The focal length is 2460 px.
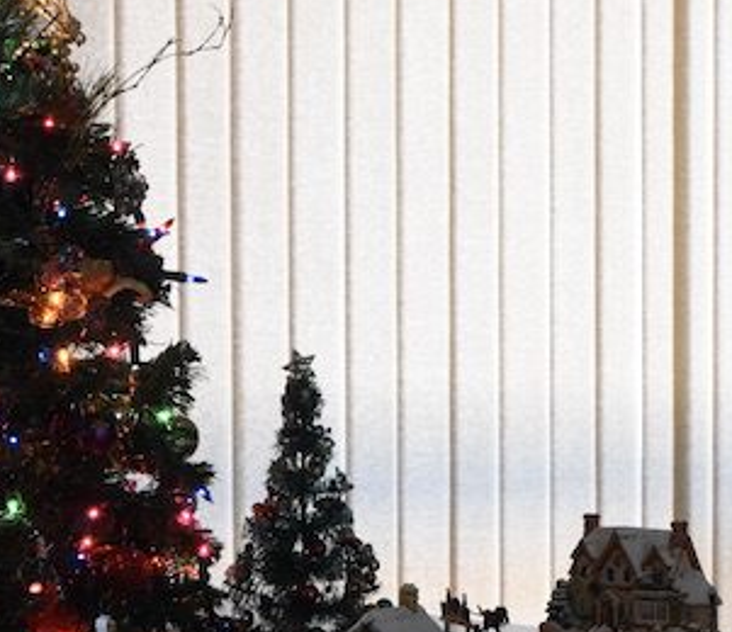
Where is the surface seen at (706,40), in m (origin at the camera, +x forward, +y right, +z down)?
(4.74, 0.66, -0.54)

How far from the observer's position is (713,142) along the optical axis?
4752 millimetres

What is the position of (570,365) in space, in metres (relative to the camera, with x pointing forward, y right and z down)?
(4.49, 0.37, 0.09)

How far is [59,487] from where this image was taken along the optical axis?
288 cm

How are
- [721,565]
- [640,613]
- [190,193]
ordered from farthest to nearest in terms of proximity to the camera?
[721,565], [190,193], [640,613]

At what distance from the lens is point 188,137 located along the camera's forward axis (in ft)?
13.1

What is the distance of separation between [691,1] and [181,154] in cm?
122

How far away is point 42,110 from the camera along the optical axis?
2.88 meters

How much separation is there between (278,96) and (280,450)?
1490 mm

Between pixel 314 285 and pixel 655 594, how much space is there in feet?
5.46

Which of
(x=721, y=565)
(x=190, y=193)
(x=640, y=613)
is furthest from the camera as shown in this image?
(x=721, y=565)

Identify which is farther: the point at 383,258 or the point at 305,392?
the point at 383,258

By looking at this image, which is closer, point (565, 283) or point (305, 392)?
point (305, 392)

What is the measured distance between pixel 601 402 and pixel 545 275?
10.5 inches

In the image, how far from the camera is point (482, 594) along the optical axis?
14.3 feet

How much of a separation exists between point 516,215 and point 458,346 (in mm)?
272

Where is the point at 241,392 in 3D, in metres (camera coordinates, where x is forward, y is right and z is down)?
(4.03, -0.20, 0.12)

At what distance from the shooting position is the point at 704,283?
4736mm

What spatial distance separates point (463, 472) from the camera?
4.32 meters

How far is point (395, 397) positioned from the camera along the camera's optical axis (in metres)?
4.23

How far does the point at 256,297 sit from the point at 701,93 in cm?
114

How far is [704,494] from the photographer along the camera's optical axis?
4706 mm

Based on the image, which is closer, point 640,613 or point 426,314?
point 640,613
